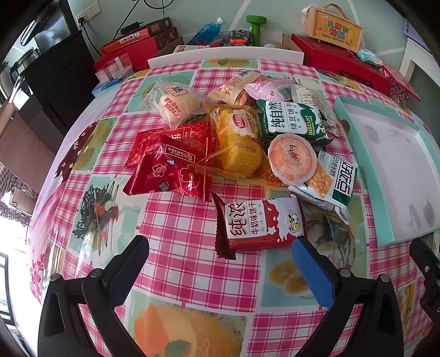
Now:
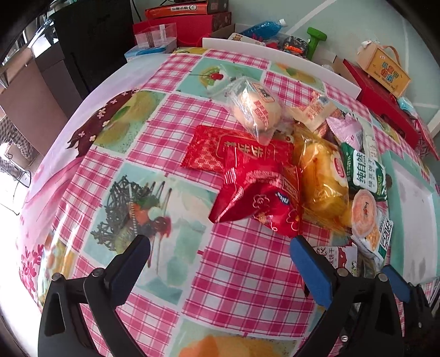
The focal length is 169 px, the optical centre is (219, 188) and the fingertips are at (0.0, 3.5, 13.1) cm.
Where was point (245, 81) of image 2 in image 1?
[158, 86]
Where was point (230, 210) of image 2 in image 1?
[136, 183]
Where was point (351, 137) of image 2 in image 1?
[270, 93]
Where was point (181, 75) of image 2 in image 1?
[128, 98]
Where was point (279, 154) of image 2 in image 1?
[195, 133]
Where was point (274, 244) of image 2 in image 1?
[197, 210]
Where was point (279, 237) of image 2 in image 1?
[202, 204]
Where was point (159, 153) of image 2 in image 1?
[112, 163]
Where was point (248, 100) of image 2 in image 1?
[161, 100]
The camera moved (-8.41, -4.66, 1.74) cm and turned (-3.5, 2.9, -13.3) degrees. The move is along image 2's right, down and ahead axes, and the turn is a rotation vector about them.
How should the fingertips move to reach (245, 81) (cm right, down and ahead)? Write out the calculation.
In image 1: (158, 86)
Lens distortion: too large to triangulate
Depth ≈ 15.5 cm
Right of the camera ≈ 2.8 cm
Down from the camera ≈ -11.7 cm
From the fingertips = (right, down, depth) - fingertips = (2.8, -11.7, 15.5) - (0.0, 3.5, 13.1) = (2.8, -15.2, 2.4) cm
Would the fingertips close on that exact spot? no
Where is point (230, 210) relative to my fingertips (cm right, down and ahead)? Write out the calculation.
In image 1: (136, 183)
Lens distortion: small
Corrected for the turn = (136, 183) rotated by (3.5, -2.9, 13.3) degrees = (129, 152)
Parallax in x = 129 - 230 = -101 px
Pixels from centre = 129 - 219 = -90 px
Depth = (focal length * move right - pixels from centre * move ahead) / parallax = (169 * (-8.41) - (-90) * 1.74) / (-101) = (-1421.29 - (-156.6)) / (-101) = -1264.69 / (-101) = 12.5 cm
Right of the camera = (x - centre x) * depth / focal length = (230 - 219) * 12.5 / 169 = 0.8 cm
Down from the camera = (y - centre y) * depth / focal length = (210 - 188) * 12.5 / 169 = 1.6 cm
From the fingertips = (right, down, depth) - fingertips = (0.8, 1.6, 12.5) - (0.0, 3.5, 13.1) = (0.8, -1.9, -0.6) cm
Would the fingertips close on that exact spot? no
